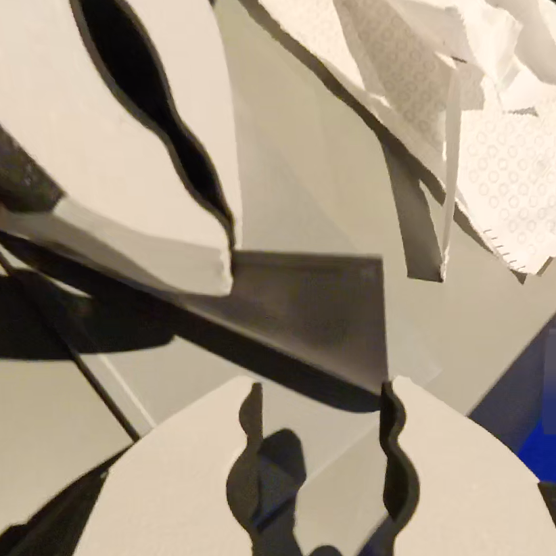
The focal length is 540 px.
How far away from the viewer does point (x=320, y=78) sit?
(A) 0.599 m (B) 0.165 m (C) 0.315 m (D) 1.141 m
(C) 0.315 m
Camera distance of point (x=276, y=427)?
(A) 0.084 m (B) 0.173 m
(B) 0.173 m
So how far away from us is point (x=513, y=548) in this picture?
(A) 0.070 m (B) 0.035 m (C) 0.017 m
(A) 0.070 m
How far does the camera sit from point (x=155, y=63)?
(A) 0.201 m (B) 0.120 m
(B) 0.120 m
